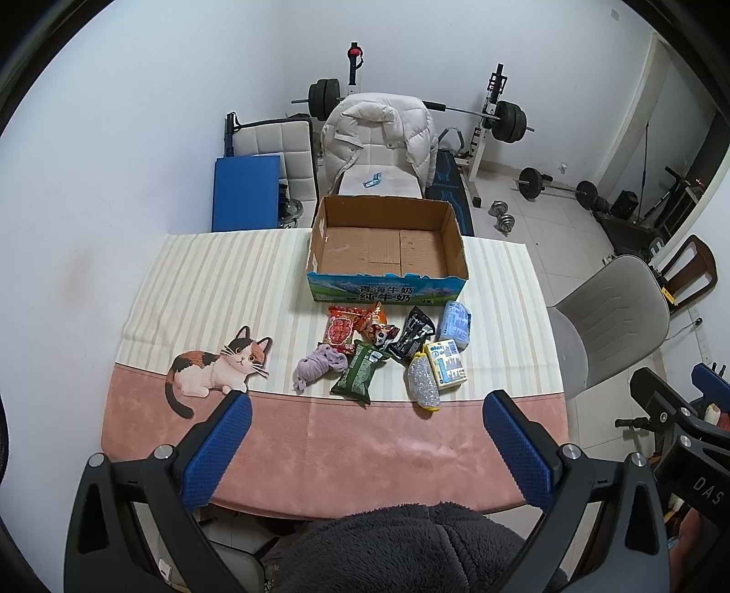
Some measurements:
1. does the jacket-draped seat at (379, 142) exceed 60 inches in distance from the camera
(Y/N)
N
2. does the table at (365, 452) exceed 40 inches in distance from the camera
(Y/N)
N
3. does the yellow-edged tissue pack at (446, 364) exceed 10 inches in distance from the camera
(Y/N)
Y
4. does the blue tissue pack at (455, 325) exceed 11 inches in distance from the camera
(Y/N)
Y
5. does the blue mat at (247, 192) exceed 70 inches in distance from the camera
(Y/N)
N
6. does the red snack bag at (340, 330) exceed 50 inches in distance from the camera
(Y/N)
N
